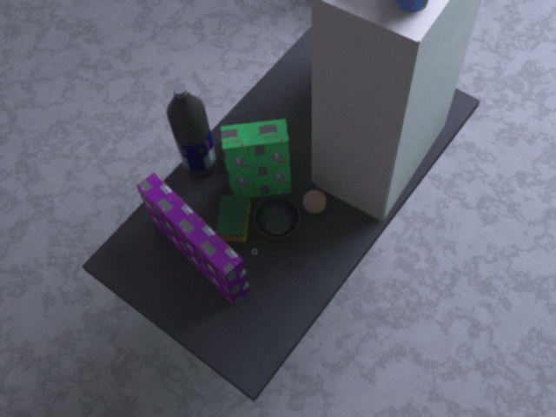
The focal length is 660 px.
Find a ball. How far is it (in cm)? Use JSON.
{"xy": [314, 201], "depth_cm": 157.5}
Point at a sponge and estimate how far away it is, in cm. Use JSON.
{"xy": [234, 218], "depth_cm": 158.0}
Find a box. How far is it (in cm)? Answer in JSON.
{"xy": [257, 158], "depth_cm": 149.7}
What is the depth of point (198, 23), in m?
2.850
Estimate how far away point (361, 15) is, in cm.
108.9
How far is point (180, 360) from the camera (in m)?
2.149
